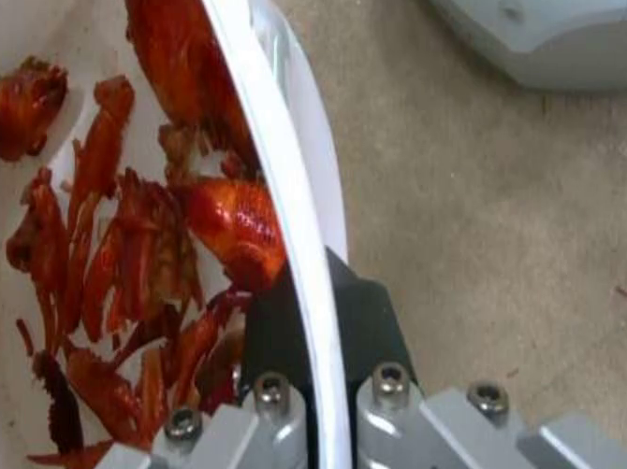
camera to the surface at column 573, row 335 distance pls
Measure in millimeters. 720mm
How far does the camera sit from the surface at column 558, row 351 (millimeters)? 725mm
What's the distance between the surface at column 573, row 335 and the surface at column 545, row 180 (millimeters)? 182mm
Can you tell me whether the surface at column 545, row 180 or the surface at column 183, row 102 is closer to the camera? the surface at column 183, row 102
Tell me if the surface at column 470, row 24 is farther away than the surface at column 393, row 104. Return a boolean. false
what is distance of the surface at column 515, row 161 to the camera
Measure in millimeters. 755mm
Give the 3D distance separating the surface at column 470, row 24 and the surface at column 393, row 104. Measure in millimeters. 167mm
